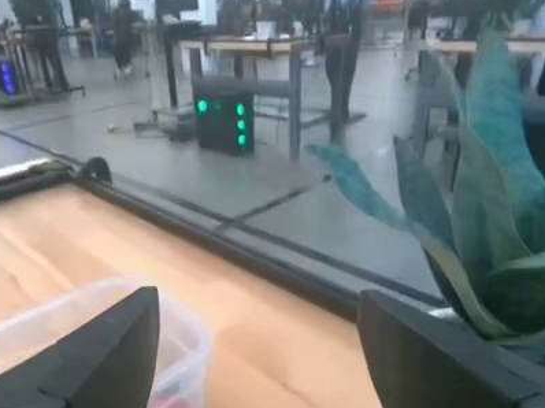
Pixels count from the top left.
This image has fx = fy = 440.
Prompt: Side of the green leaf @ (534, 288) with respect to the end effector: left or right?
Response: Right.

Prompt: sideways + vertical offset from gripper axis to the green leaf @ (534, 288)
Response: Right: 13.1 cm, down: 3.5 cm.

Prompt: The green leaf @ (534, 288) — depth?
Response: 19.9 cm.

